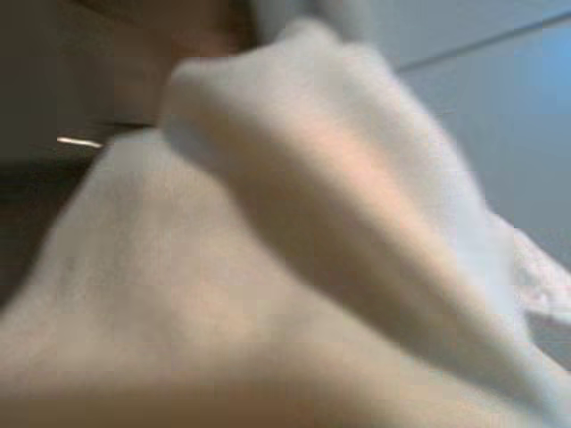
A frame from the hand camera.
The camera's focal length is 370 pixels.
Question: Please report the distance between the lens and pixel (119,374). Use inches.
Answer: 4

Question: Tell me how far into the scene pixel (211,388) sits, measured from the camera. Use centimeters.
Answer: 9

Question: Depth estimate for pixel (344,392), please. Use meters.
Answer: 0.09

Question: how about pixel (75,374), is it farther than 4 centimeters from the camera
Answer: Yes.

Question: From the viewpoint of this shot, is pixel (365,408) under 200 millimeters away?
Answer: Yes.

